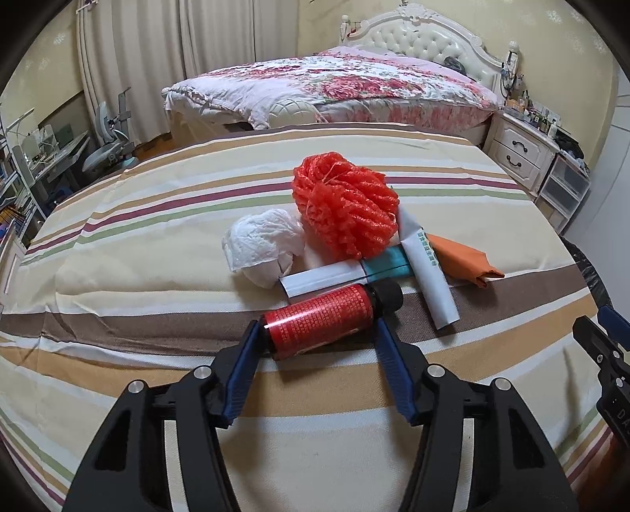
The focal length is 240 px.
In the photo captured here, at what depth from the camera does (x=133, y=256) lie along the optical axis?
15.8 cm

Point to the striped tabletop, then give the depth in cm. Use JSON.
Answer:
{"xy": [118, 244], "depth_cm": 16.7}

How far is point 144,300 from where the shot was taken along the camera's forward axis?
0.438 ft

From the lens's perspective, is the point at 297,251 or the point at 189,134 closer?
the point at 297,251

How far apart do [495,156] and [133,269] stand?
196.3cm

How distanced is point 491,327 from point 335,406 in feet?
0.347

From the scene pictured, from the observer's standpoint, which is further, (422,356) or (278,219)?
(278,219)

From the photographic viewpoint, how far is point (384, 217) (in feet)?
0.425

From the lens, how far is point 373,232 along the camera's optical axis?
0.415 ft

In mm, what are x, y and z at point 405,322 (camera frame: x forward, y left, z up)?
(126, -49, -32)

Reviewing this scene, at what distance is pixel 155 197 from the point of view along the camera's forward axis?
0.207 m

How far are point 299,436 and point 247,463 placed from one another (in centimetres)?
3.0

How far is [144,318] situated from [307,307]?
4.36 inches

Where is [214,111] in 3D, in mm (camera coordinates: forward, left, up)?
(550, 302, 446)

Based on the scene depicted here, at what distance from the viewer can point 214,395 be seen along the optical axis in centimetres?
6.6

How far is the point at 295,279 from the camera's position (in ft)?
0.421

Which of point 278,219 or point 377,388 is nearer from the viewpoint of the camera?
point 377,388

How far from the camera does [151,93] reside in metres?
1.522
